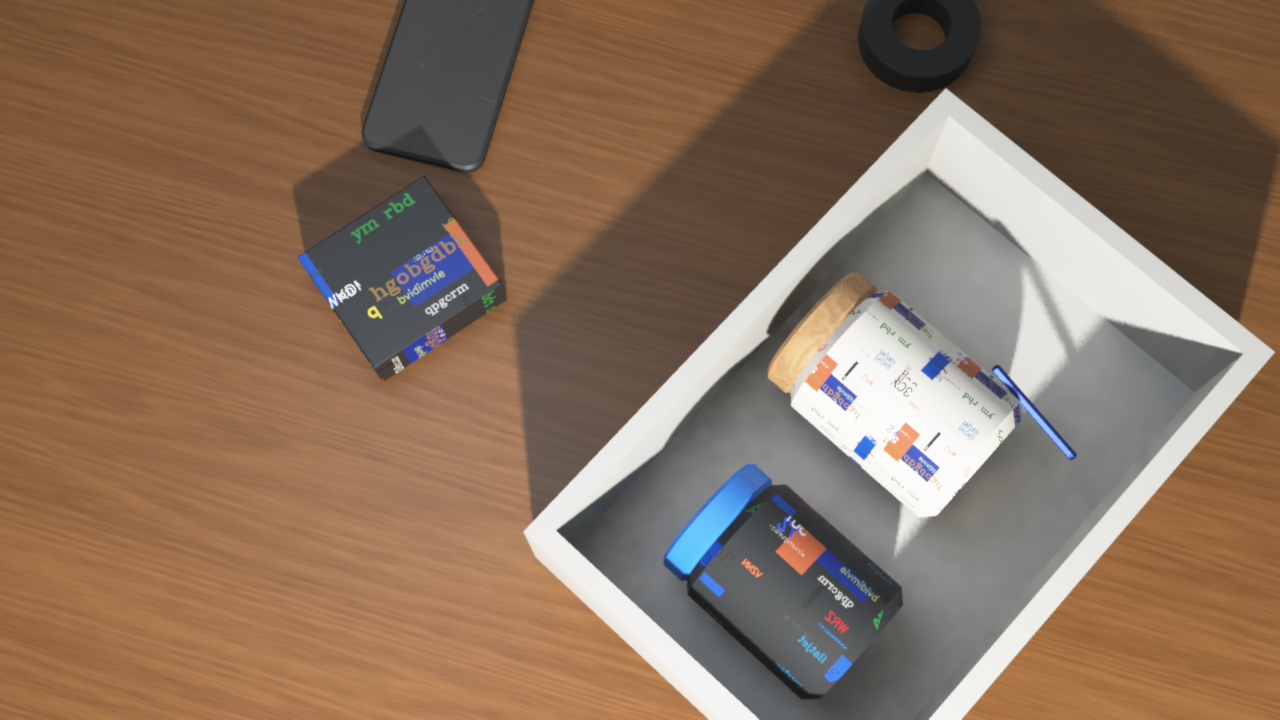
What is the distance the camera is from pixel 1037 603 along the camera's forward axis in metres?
0.724

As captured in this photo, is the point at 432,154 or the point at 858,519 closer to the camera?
the point at 858,519

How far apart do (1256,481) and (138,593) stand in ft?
1.854

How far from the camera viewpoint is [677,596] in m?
0.799

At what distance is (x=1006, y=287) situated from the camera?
841 mm

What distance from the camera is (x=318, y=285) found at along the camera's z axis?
820mm

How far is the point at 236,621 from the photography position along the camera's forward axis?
801 millimetres

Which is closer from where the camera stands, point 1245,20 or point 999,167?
point 999,167

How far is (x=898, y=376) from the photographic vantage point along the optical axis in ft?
2.465

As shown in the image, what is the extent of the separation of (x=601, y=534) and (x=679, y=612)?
0.055 meters

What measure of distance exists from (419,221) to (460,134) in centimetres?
6.3

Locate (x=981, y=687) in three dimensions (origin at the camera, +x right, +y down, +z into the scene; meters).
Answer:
(0.151, 0.145, 0.714)

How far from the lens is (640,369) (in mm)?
834

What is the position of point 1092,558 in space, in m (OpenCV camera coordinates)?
(0.205, 0.090, 0.729)

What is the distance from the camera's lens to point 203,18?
35.17 inches

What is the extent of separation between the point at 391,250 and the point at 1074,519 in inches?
14.60

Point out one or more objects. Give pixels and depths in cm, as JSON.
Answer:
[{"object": "jar", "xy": [783, 581], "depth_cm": 73.0}]

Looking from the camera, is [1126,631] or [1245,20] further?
[1245,20]
